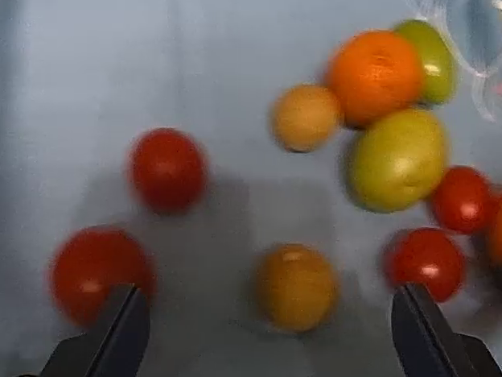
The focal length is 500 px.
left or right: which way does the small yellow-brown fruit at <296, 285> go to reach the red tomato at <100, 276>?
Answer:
Left
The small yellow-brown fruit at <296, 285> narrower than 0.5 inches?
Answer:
No
